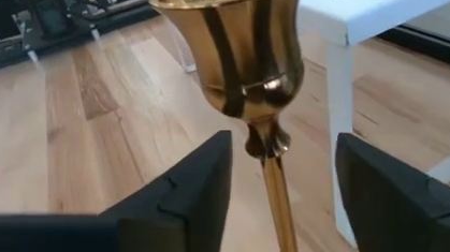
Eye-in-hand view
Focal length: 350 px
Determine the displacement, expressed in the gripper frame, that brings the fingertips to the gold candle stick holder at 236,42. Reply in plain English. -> The end effector reaches the gold candle stick holder at 236,42 with its fingertips after moving 13 millimetres to the left, 40 millimetres up and 31 millimetres back.
